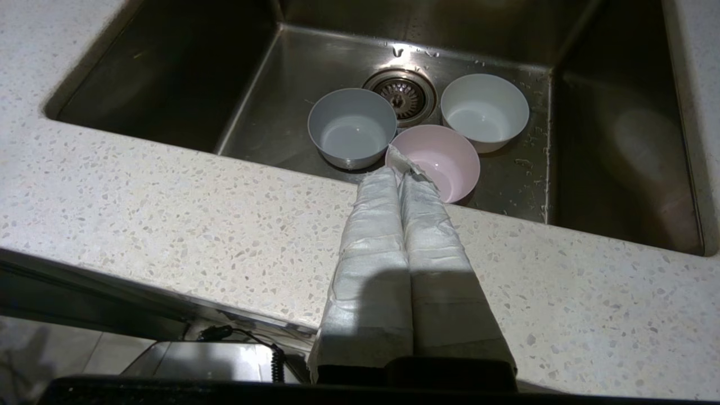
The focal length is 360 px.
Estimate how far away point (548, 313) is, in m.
0.197
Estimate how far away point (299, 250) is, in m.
0.214
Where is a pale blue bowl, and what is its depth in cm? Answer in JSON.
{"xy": [352, 126], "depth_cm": 53.0}
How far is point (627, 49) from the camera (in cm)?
38.3
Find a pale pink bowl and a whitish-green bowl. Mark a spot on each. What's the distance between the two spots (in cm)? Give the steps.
Pale pink bowl: pixel (441, 160), depth ≈ 48.9 cm
Whitish-green bowl: pixel (485, 108), depth ≈ 53.5 cm
Gap across the image ≈ 11.2 cm
Depth gap = 53.5 − 48.9 = 4.6 cm
Distance = √(gap across the image² + depth gap²) = √(11.2² + 4.6²) = 12.1 cm
